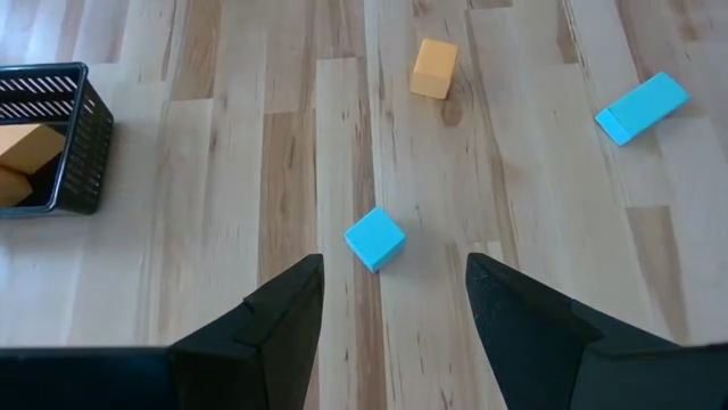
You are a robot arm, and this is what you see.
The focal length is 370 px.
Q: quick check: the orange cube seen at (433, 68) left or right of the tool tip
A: right
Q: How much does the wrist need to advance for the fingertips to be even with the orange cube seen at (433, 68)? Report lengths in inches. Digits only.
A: 7.8
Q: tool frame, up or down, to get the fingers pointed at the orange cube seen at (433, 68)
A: up
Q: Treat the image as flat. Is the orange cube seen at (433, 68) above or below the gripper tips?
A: above
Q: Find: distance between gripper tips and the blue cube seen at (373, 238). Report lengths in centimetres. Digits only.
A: 13.2
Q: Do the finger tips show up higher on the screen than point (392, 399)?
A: yes
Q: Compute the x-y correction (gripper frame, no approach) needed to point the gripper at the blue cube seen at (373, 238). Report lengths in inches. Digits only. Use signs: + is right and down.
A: -0.2, 1.8
